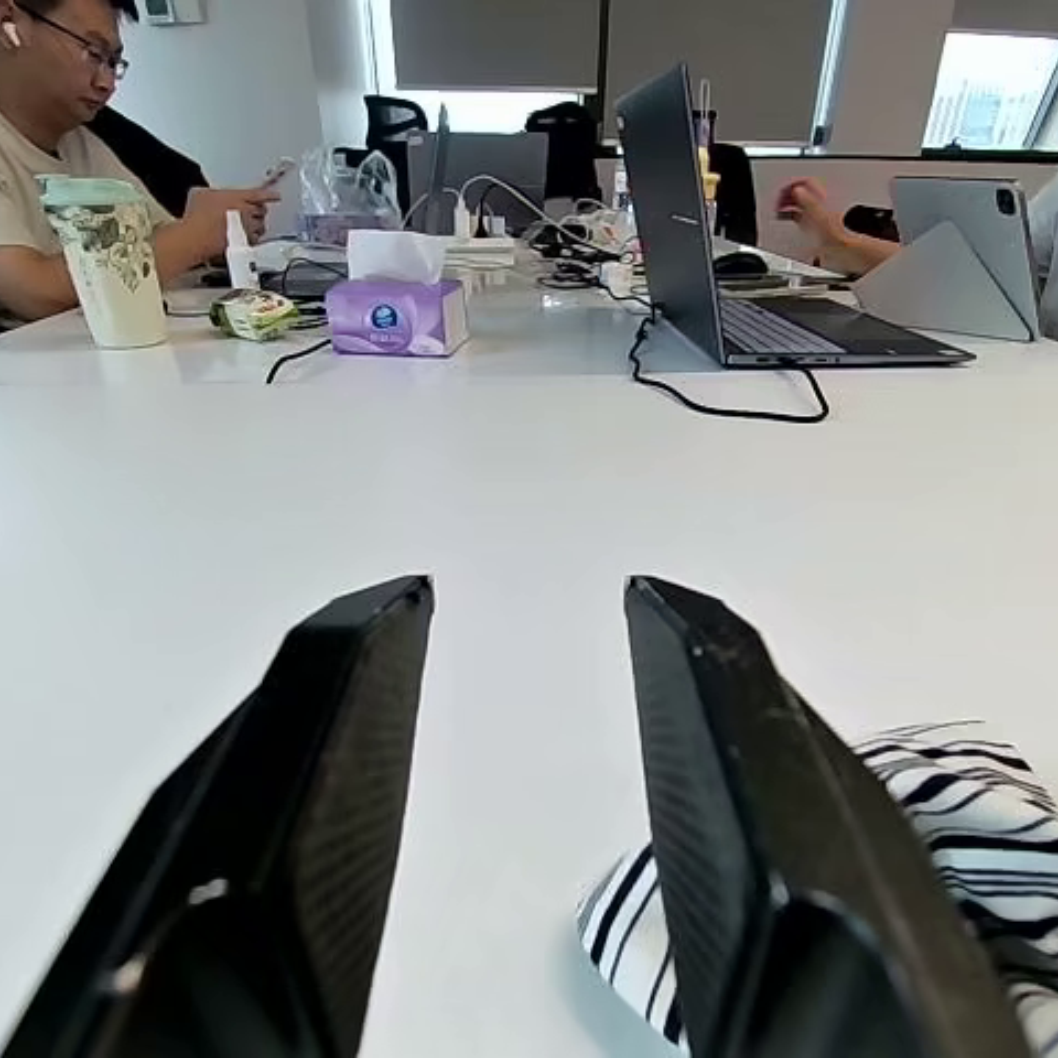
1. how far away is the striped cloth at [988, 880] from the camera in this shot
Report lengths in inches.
5.1
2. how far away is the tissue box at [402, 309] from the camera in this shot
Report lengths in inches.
25.8
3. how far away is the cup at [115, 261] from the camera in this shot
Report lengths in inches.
25.0
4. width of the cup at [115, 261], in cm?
7.6
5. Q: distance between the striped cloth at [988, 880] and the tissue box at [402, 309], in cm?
65.3
